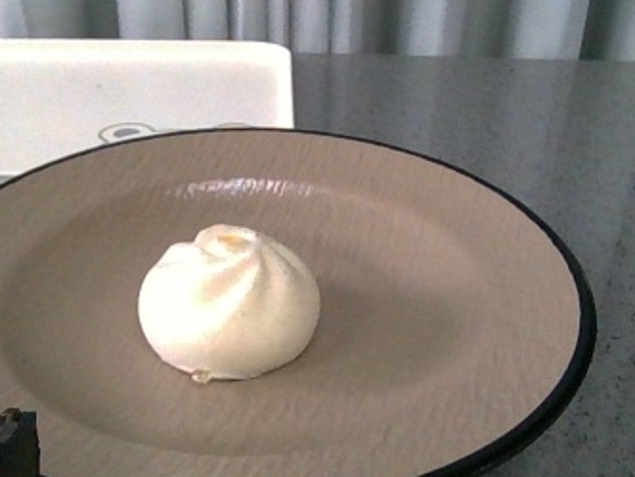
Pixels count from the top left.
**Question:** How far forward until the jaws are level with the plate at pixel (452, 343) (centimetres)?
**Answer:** 12.4 cm.

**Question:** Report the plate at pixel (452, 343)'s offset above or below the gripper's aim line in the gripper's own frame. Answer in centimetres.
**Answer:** 7.6 cm down.

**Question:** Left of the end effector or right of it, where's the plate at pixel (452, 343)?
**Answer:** Right.

